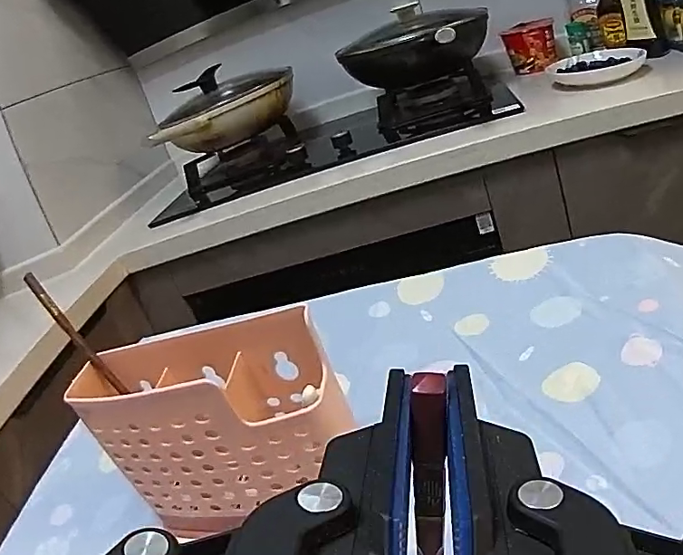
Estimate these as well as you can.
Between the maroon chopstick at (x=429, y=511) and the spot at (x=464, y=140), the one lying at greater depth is the spot at (x=464, y=140).
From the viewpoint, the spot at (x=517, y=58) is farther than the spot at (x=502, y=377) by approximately 0.713 m.
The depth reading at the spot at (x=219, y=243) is 0.969 m.
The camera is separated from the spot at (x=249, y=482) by 0.359 m.
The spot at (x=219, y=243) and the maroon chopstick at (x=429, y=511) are 0.892 m apart.
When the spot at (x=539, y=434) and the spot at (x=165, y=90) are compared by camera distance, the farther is the spot at (x=165, y=90).
